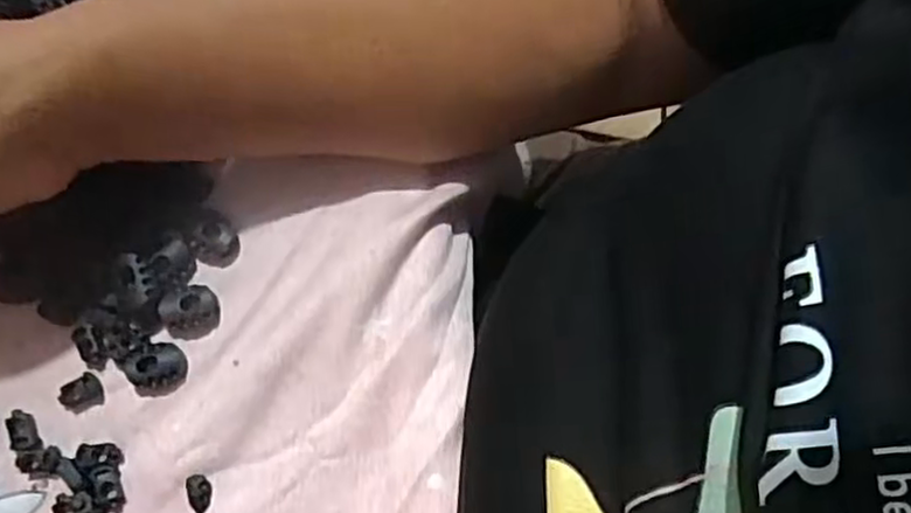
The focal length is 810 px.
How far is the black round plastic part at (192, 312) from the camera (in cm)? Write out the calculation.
Opposite edges: (157, 311), (220, 311)
Physical size: about 2.4 cm
Apparent size = 220 - 157 = 63 px
Distance from the camera = focal length * physical size / apparent size = 810 * 2.4 / 63 = 30.9 cm
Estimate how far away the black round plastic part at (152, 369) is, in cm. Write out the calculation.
Opposite edges: (123, 368), (188, 368)
Physical size: about 2.5 cm
Apparent size = 188 - 123 = 65 px
Distance from the camera = focal length * physical size / apparent size = 810 * 2.5 / 65 = 31.2 cm
